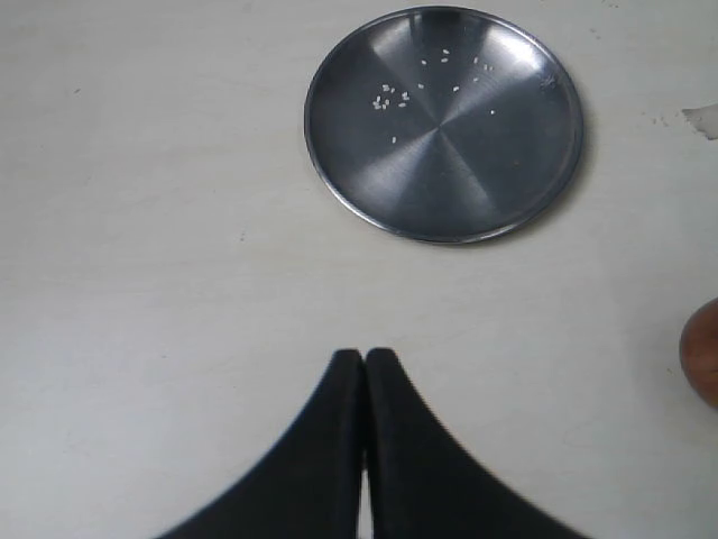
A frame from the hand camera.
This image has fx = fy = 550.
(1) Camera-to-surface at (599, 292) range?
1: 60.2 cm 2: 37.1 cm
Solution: 2
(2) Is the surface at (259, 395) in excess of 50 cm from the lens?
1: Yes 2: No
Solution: 2
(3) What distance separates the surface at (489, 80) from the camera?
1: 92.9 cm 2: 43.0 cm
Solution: 2
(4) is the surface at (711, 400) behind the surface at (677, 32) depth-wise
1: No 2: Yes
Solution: 1
